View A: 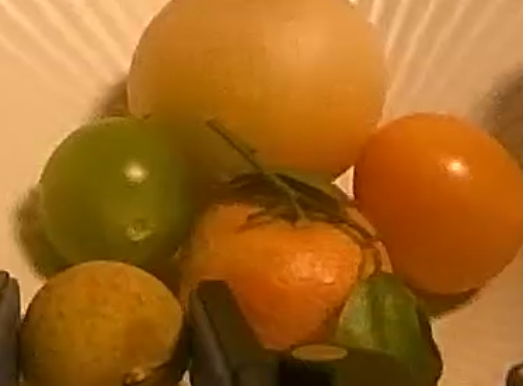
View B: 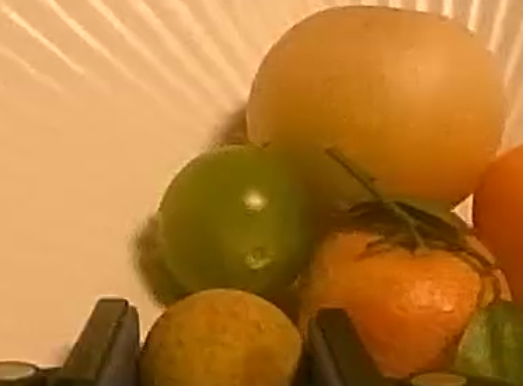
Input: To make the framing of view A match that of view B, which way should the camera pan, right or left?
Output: left
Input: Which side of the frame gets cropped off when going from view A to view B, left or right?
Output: right
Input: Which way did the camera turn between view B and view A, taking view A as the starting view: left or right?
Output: left
